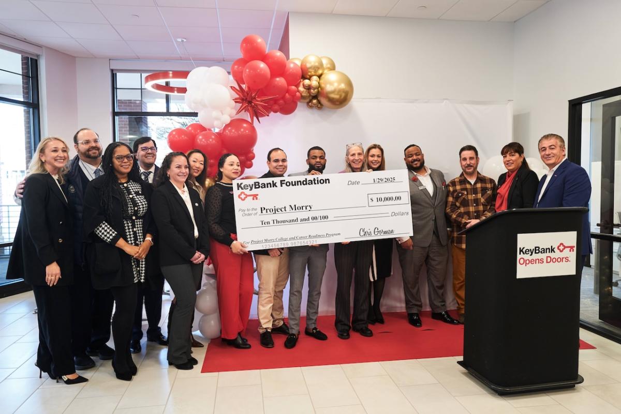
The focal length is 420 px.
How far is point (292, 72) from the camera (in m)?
4.10
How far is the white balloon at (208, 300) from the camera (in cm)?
359.4
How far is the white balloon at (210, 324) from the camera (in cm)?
366.0
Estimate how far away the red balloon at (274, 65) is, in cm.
397.5
